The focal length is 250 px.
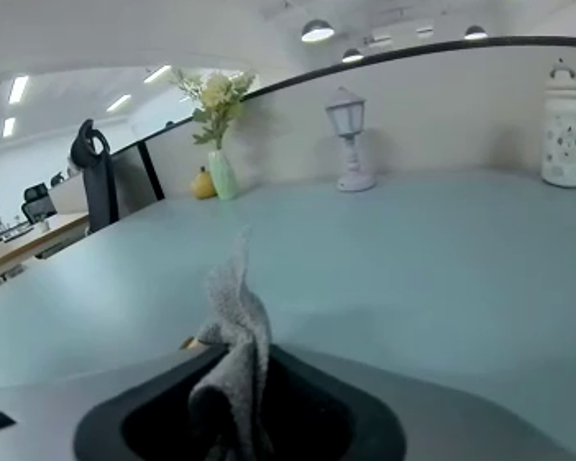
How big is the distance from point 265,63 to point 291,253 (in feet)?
17.507

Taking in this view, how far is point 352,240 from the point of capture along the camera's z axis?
1.005 ft

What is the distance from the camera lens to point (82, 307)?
0.856 feet

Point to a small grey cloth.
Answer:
[233,356]

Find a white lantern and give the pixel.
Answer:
[566,125]

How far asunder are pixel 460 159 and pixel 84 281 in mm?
750

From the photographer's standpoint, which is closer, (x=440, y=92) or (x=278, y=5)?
(x=440, y=92)

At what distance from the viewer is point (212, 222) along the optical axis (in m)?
0.473

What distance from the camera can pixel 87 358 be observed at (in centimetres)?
17.9

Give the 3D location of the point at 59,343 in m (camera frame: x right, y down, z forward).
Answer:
(-0.252, 0.135, 0.198)

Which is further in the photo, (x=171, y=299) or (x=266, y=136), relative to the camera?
(x=266, y=136)

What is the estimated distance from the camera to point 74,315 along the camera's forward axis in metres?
0.245

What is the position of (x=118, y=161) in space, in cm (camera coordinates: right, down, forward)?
(-74.8, -30.7, 92.3)

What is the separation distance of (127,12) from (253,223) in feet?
10.898

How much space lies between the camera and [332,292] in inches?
8.88

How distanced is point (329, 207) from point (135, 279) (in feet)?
1.067

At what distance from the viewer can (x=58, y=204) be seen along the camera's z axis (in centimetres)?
154.4

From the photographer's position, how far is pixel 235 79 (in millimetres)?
480

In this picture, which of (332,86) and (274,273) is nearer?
(274,273)
